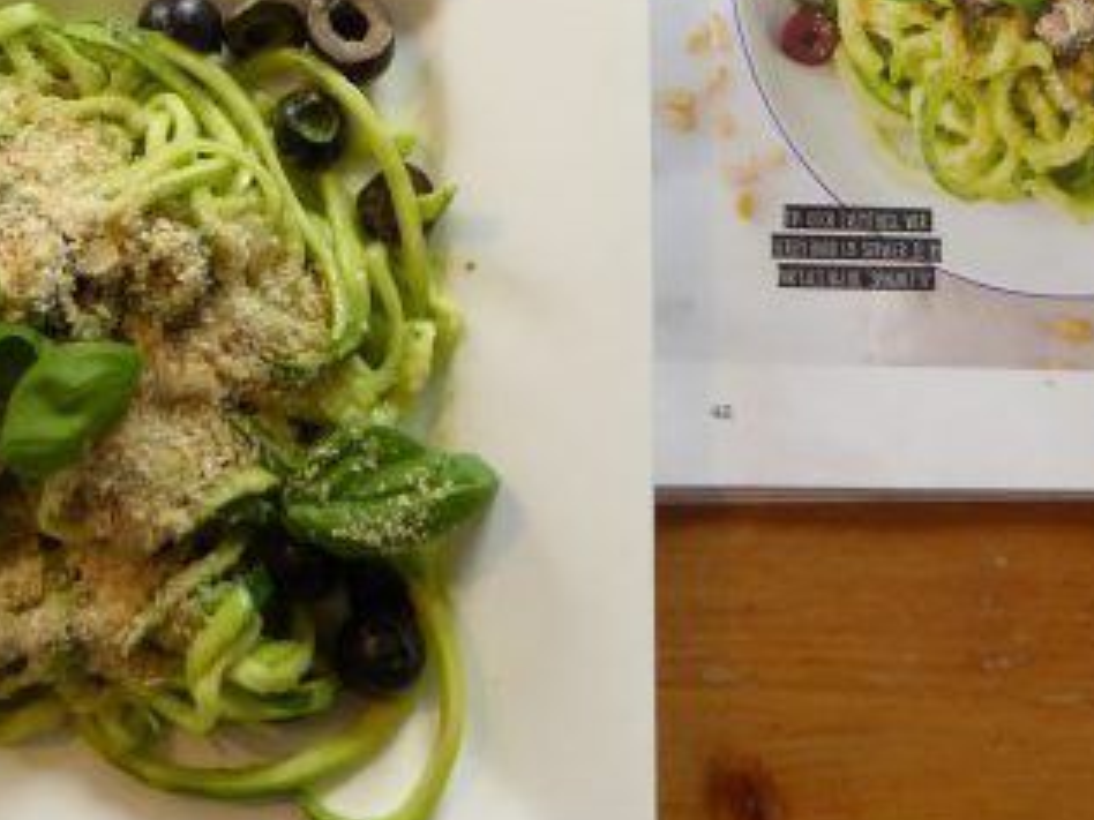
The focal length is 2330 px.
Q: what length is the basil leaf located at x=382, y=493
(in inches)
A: Somewhere around 1.5 in.
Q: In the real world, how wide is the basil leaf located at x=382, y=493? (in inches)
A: Close to 0.9 in.
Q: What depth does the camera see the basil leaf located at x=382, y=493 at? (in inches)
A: That's 16.9 in.
